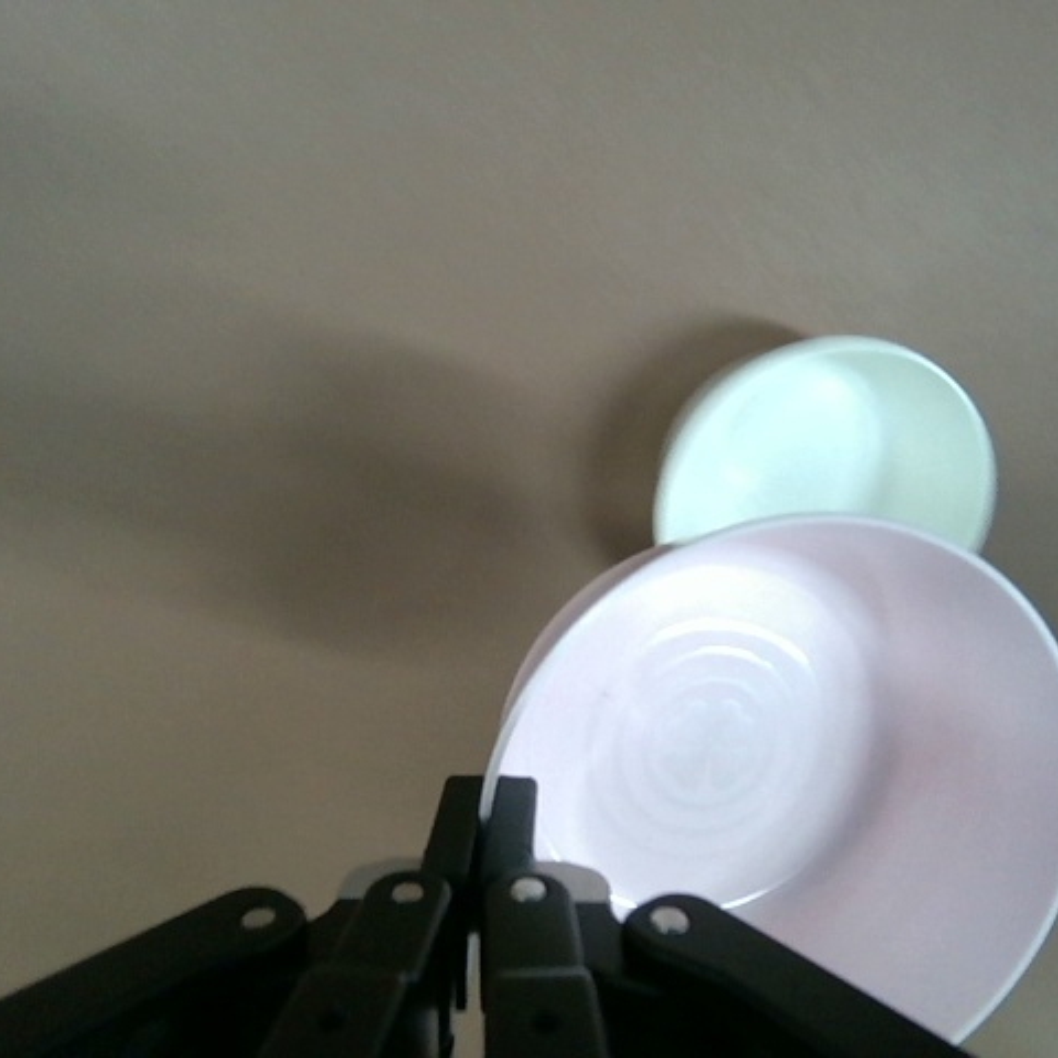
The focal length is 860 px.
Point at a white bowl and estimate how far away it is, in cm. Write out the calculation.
Pixel: (825, 437)
Edge pixels: (673, 437), (990, 446)
Span in the image = sqrt((990 - 673)^2 + (446 - 437)^2) = 317 px
True span ≈ 11.0 cm
Depth = focal length * true span / span in the image = 860 * 11.0 / 317 = 29.8 cm
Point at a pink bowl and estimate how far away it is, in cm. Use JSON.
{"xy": [825, 763], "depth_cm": 19.3}
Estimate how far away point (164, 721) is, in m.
0.34
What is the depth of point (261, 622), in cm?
33.0
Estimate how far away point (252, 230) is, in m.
0.28
